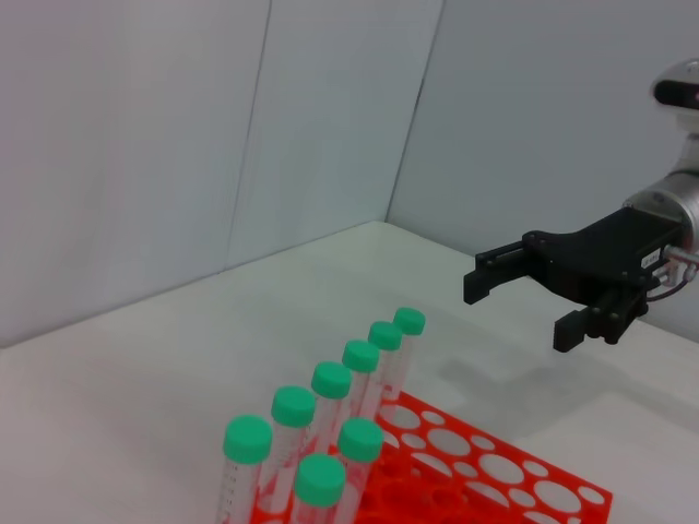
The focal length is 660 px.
Compared with the spot at (191, 154), is the spot at (502, 333) closer to the camera?
No.
Please tell me the depth of the spot at (581, 390) as seen from the camera. Give it in millimeters. Number only.
667
Is the spot at (243, 463) set back farther from the camera than the spot at (561, 164)?
No.
distance camera the spot at (326, 138)
Give it in millimeters. Number only.
798
depth from camera for the spot at (600, 343)
Give it in millimeters. Number only.
791
